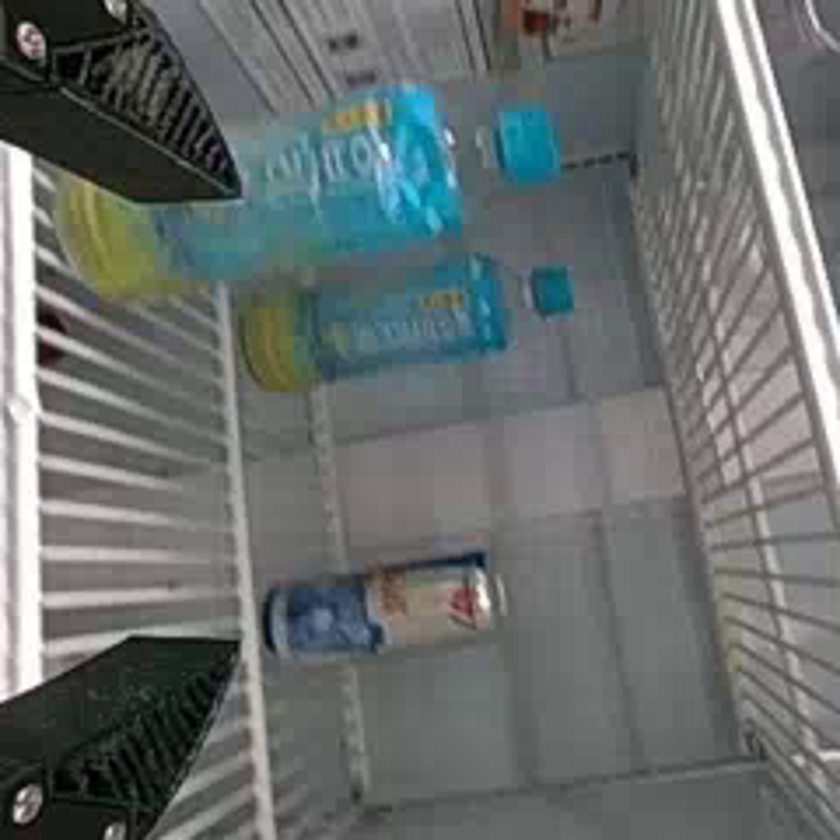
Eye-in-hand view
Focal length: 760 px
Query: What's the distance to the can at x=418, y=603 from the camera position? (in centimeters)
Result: 41.4cm
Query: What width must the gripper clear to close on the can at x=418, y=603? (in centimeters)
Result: 4.2cm
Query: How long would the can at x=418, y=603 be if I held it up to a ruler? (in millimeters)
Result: 133mm
